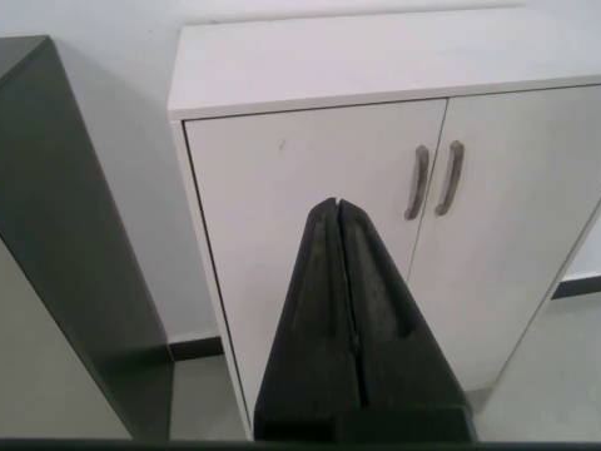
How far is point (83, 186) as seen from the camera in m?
0.590

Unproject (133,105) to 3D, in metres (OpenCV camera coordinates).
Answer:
(-0.248, -0.177, 0.615)

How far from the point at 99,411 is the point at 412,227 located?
1.771 feet

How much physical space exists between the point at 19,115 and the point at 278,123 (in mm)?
293

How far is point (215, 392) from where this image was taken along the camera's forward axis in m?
0.961

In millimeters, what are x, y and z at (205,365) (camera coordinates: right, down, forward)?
(-232, 341, 1007)

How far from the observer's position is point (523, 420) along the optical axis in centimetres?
90.5

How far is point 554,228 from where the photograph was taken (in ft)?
1.736

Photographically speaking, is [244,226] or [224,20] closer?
[244,226]

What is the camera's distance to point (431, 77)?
0.389 m

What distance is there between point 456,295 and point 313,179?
1.024 ft

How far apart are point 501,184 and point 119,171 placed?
567 millimetres

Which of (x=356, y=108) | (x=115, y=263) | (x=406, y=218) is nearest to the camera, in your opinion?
(x=356, y=108)

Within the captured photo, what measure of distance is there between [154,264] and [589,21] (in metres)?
0.873

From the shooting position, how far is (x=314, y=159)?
0.392 metres

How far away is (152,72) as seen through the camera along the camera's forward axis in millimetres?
588

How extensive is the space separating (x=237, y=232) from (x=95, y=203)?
12.42 inches

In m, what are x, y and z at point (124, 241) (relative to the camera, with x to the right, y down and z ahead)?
(-0.315, 0.028, 0.740)

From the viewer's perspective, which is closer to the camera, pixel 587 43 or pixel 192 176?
pixel 192 176

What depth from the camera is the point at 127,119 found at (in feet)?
2.053

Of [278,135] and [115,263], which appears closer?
[278,135]

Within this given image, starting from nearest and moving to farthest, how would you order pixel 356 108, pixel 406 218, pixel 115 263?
pixel 356 108 < pixel 406 218 < pixel 115 263

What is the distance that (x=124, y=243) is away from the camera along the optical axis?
2.425 feet
